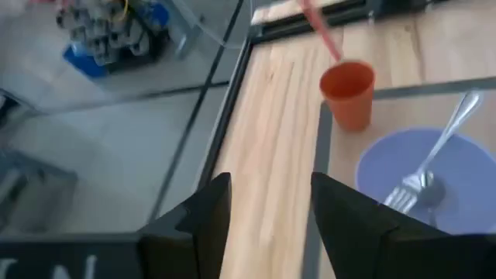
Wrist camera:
**How far in front of the end effector tip, along its axis, is the purple bowl seen at x=434, y=174 (inches)? Reply in plain English.**
8.1 inches more.

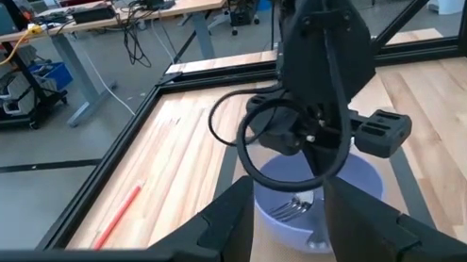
**How far in front of the end effector tip, along its axis, is the fork seen at x=291, y=210 (inches)? Reply in plain English.**
9.2 inches more.

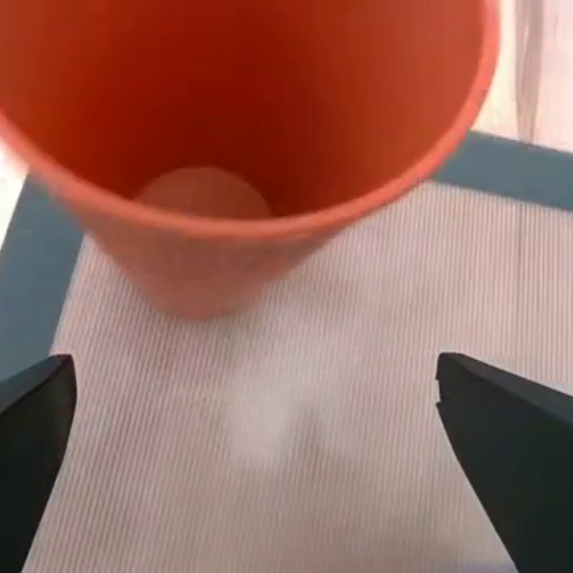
**How far in front of the end effector tip, along its axis, is the cup seen at x=218, y=144 (inches)? Reply in plain English.**
2.7 inches more.

